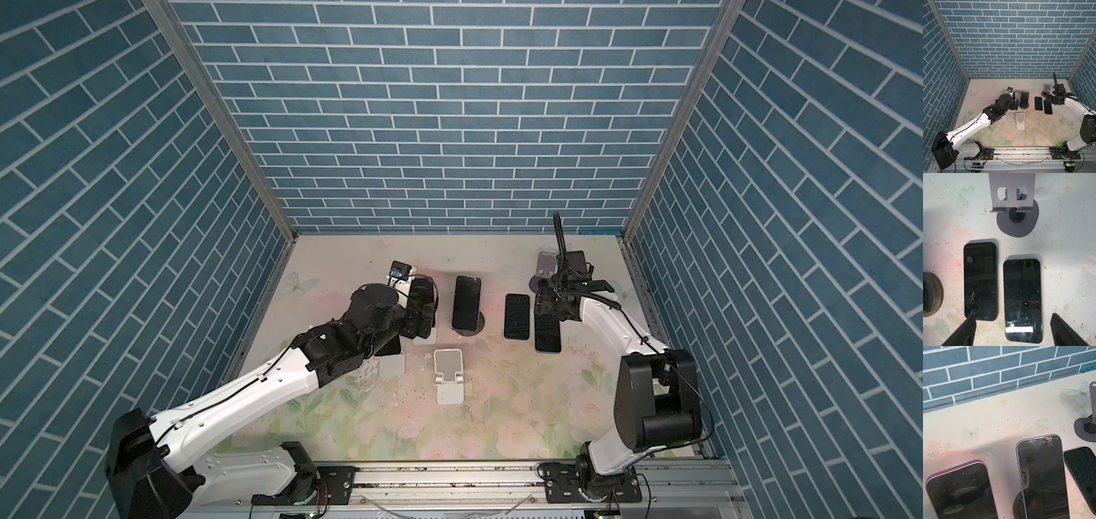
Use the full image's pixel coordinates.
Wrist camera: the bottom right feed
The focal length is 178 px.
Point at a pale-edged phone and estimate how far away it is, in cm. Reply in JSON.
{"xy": [1043, 486], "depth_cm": 27.4}
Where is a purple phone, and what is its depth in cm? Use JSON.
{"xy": [965, 514], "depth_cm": 22.1}
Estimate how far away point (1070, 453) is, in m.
0.414
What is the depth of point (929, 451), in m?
0.422
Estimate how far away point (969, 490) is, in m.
0.211
